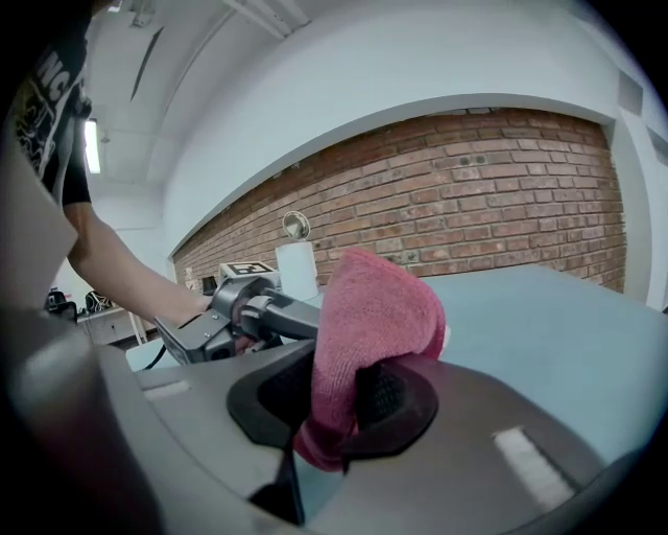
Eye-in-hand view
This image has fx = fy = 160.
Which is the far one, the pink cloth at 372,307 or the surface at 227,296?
the surface at 227,296

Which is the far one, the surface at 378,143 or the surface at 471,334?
the surface at 378,143

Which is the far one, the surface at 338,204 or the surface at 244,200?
the surface at 244,200

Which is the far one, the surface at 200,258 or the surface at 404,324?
the surface at 200,258

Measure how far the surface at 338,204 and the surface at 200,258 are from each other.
roughly 183.5 cm

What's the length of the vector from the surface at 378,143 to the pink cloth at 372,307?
roughly 76.7 cm

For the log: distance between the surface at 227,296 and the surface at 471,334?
roughly 33.8 cm

